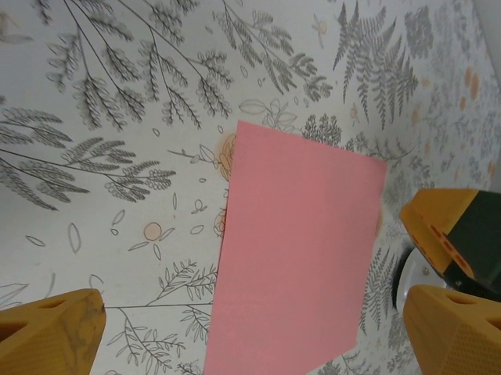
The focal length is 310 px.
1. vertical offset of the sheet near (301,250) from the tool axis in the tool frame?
down by 73 mm
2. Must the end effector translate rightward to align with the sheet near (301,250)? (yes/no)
yes
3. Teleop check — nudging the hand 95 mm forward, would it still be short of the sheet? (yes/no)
yes
